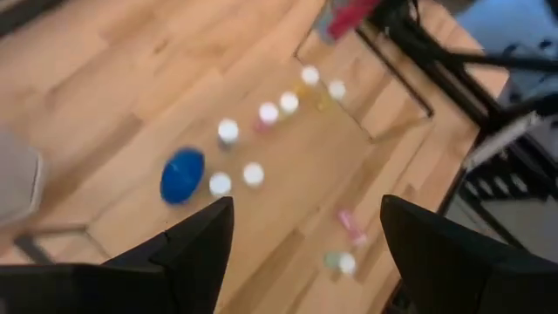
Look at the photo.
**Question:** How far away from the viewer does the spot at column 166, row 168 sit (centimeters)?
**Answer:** approx. 31 cm

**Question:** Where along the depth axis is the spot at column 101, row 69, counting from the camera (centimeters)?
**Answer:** approx. 43 cm

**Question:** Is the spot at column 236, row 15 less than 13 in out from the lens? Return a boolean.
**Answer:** false

